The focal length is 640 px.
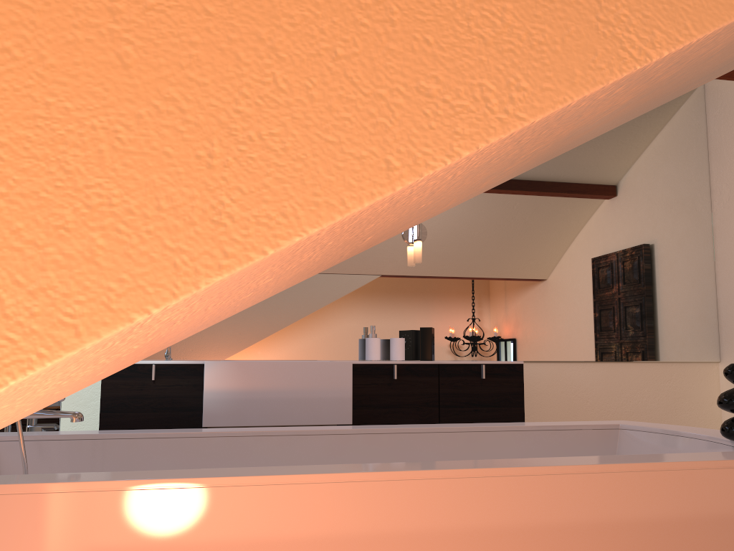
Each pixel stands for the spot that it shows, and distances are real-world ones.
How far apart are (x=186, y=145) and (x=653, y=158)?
3.84 m

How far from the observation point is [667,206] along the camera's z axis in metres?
3.63

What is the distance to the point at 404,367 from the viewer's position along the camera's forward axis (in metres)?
2.86

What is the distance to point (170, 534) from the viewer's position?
1.14 m

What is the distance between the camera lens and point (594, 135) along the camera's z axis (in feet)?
2.84

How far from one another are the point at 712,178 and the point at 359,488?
3382 millimetres

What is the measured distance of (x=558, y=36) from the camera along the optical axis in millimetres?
364

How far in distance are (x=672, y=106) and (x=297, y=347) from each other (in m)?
2.61

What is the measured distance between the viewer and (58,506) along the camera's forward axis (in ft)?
3.61

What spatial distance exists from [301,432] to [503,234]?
194cm

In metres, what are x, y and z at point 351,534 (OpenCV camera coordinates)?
(-0.03, 0.44, 1.20)

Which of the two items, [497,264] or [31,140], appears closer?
[31,140]

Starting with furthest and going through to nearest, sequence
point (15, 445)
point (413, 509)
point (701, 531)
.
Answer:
point (15, 445)
point (701, 531)
point (413, 509)

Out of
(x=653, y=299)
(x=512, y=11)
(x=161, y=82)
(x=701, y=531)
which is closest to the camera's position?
(x=161, y=82)

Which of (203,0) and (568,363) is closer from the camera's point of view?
(203,0)

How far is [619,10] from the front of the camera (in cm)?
37

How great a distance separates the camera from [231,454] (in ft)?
6.04

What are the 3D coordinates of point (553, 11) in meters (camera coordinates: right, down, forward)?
(0.11, -0.17, 0.37)

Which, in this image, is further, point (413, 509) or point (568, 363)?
point (568, 363)

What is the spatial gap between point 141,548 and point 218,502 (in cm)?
15

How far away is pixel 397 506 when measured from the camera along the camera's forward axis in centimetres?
122

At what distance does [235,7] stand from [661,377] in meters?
3.66

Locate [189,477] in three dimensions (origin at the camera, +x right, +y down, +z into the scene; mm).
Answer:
(-321, 319, 1150)
